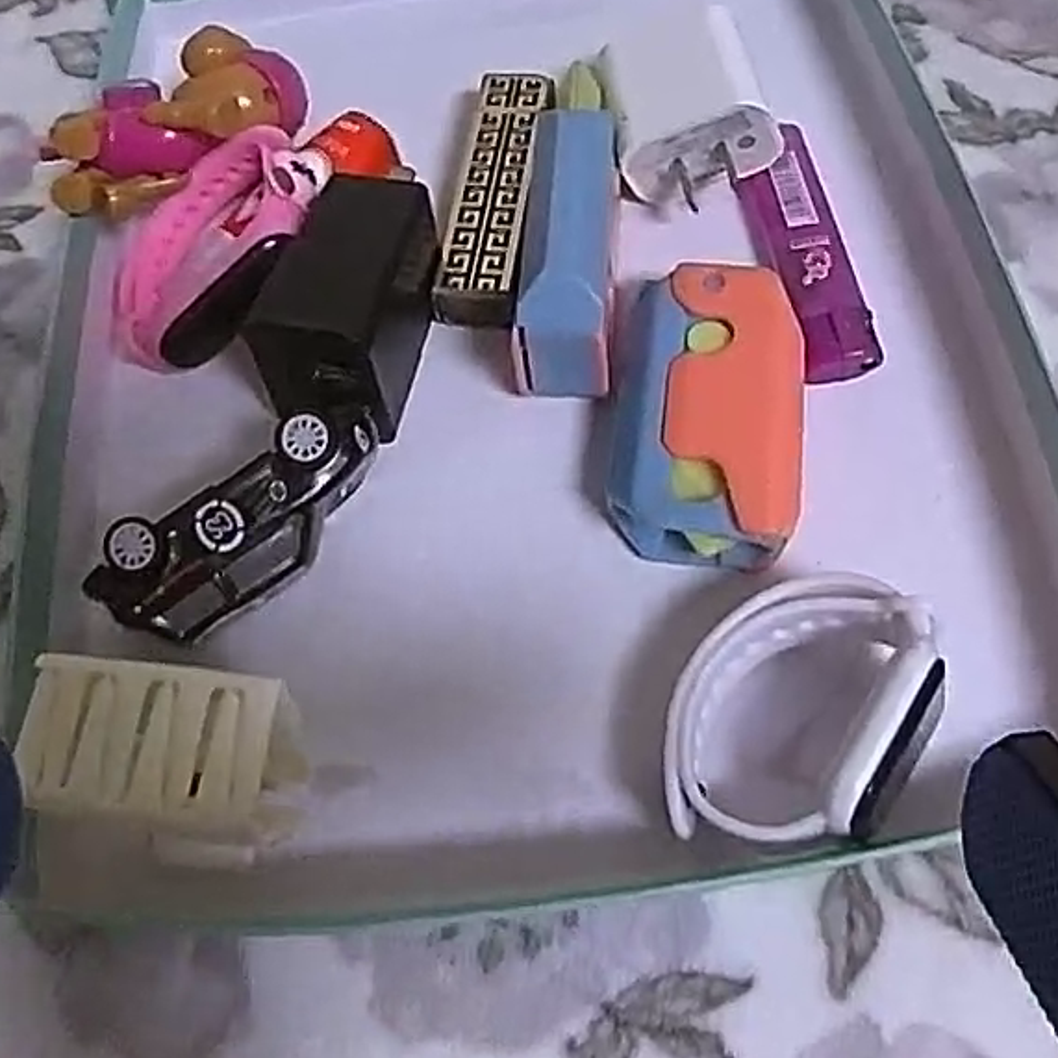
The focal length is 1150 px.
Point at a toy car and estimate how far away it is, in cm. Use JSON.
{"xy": [178, 569], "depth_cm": 23.2}
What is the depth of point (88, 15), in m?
0.391
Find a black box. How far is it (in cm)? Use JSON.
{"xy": [343, 310], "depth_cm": 24.7}
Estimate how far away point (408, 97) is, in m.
0.339
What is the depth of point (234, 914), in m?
0.217
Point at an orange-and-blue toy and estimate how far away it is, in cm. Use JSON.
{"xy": [703, 443], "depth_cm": 24.1}
